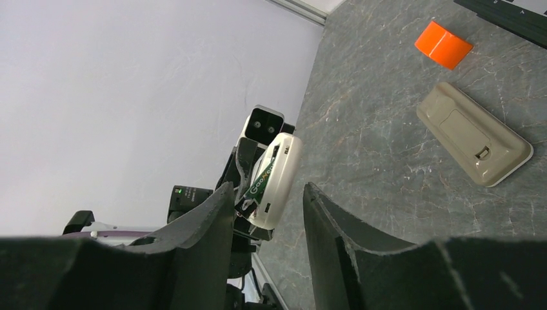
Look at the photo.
Q1. Which is at less depth: the surface at <522, 88> or the surface at <162, 79>?
A1. The surface at <522, 88>

Q2. Is the surface at <271, 183> in excess of 60 mm from the lens? (Y/N)
A2. Y

Q3. From the camera's point of view, is the surface at <135, 234> or the surface at <231, 80> farther away?
A3. The surface at <231, 80>

Q4. So how far away from us is the surface at <21, 148> in this picture? In millimeters, please.
A4. Around 674 mm

Q5. Between the surface at <21, 148> and the surface at <231, 80>, what's the distance? In millimeters, please.
A5. Around 548 mm

Q6. Depth estimate for the surface at <509, 181>, please. In millimeters, please.
A6. Around 236 mm

Q7. For the log: distance between the surface at <135, 234> and the surface at <522, 88>? In millimeters, please.
A7. Around 493 mm

